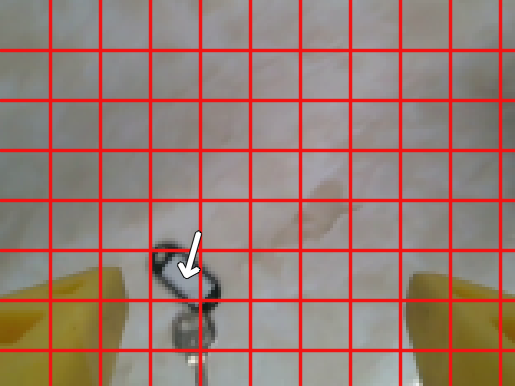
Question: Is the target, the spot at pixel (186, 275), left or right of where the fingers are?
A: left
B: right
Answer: A

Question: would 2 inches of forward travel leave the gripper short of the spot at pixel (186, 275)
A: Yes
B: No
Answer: A

